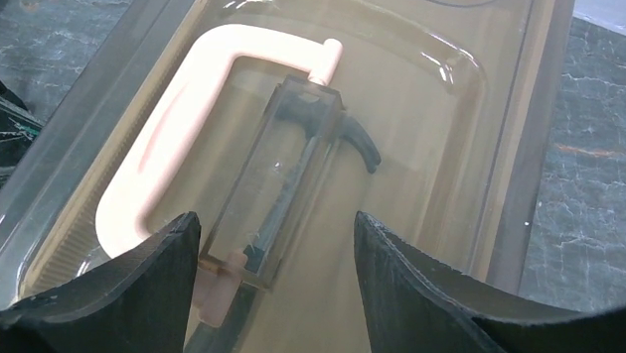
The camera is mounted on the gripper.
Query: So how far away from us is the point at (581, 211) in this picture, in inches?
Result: 15.5 in.
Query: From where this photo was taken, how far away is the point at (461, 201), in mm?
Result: 166 mm.
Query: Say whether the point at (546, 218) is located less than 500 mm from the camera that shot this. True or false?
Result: True.
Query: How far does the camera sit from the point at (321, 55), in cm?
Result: 18.2 cm.
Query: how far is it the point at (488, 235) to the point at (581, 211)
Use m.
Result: 0.289 m.
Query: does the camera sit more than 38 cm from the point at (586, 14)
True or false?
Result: True.
